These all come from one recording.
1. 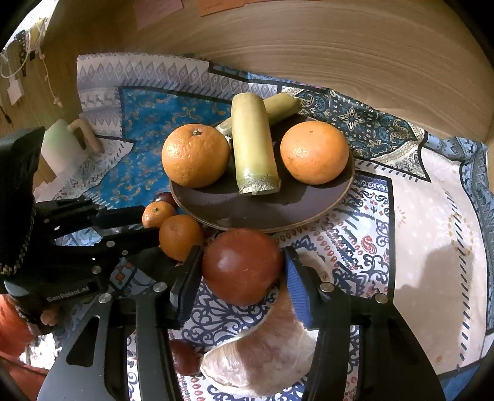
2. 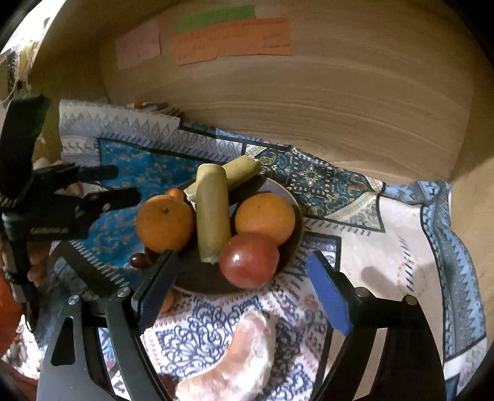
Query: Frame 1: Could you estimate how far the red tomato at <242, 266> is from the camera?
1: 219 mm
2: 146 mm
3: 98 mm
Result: 3
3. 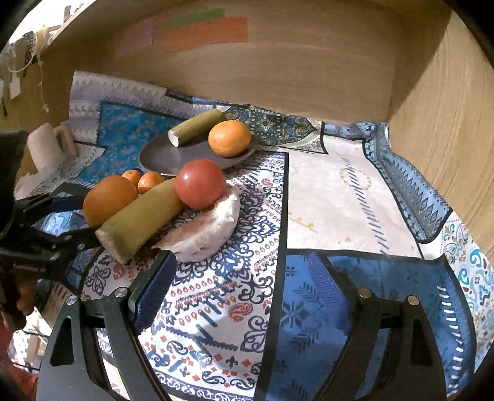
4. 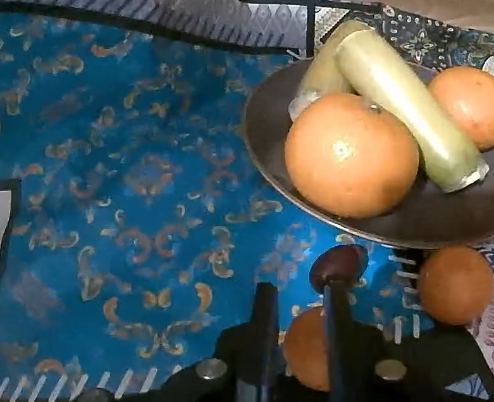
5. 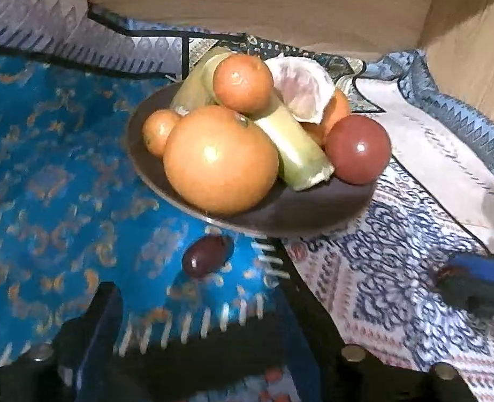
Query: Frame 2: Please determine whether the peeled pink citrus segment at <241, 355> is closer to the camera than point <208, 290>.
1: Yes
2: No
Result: 1
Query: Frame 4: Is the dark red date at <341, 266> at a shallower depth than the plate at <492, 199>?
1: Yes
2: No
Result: 1
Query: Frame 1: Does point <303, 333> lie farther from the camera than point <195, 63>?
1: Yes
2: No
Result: 2
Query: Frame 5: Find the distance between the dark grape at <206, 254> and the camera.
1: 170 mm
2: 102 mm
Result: 1
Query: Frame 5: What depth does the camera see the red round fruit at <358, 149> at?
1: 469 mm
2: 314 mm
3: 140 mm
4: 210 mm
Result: 4
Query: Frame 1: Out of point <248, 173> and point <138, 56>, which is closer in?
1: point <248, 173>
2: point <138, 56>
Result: 1
